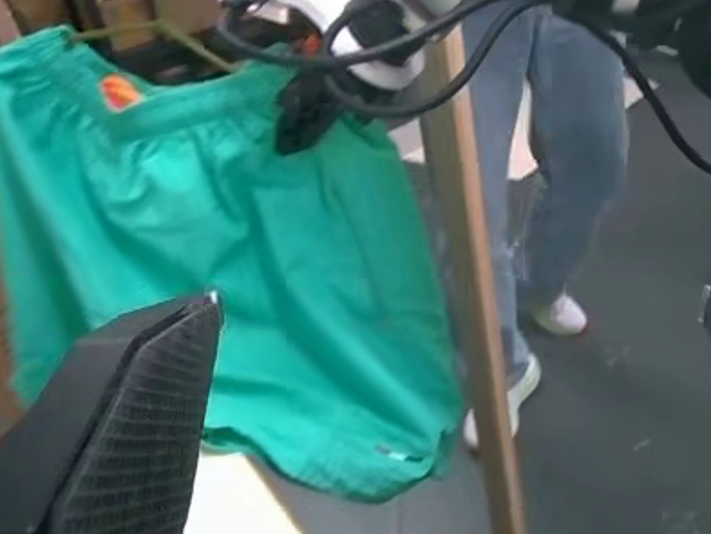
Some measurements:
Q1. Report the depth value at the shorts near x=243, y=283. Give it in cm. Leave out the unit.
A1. 47.2

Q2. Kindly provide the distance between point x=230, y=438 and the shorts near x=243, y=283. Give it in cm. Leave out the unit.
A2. 10.3

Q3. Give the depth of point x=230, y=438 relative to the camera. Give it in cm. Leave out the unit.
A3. 41.9

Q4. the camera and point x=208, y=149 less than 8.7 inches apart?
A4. no

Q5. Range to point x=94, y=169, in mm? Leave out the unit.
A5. 447

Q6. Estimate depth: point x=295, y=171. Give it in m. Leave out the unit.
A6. 0.463

